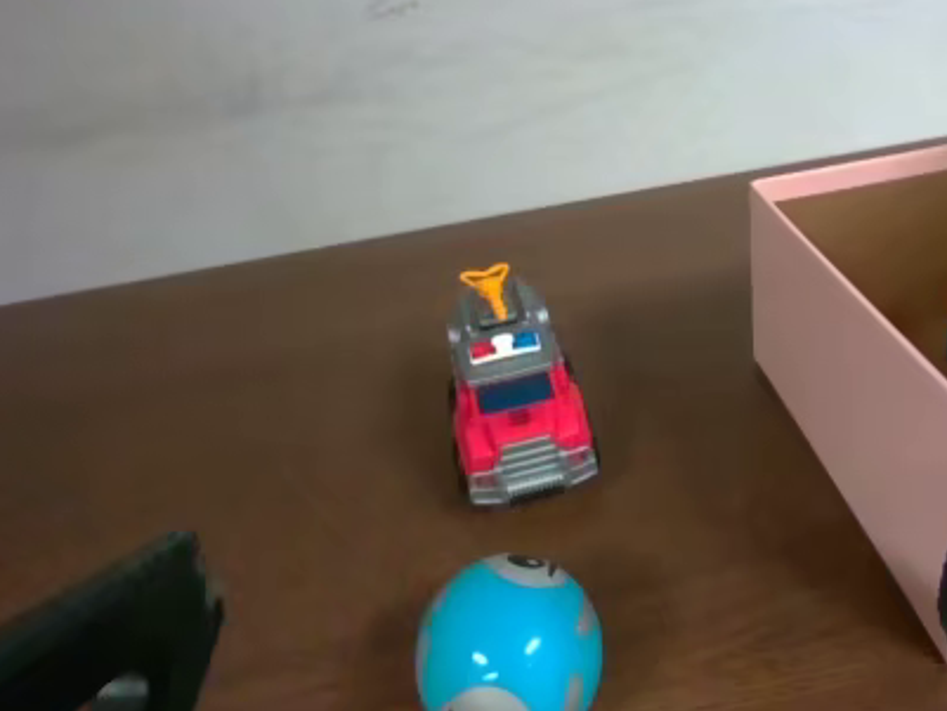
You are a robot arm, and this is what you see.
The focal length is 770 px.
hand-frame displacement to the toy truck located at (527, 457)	0.024 m to the left, 0.133 m down, 0.193 m forward.
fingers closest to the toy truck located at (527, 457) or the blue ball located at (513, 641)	The blue ball.
